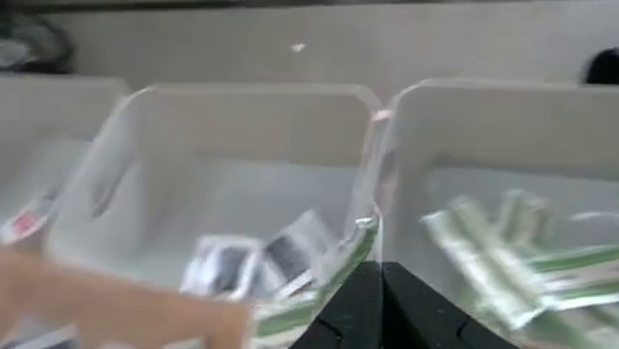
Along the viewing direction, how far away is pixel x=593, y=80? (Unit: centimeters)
The estimated depth of pixel x=593, y=80 from the camera is 30 centimetres.
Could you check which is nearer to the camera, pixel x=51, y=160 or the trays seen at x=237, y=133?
Checking pixel x=51, y=160 against the trays seen at x=237, y=133, the one with less depth is the trays seen at x=237, y=133.
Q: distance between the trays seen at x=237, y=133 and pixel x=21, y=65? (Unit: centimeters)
The actual distance between the trays seen at x=237, y=133 and pixel x=21, y=65 is close to 181 centimetres.
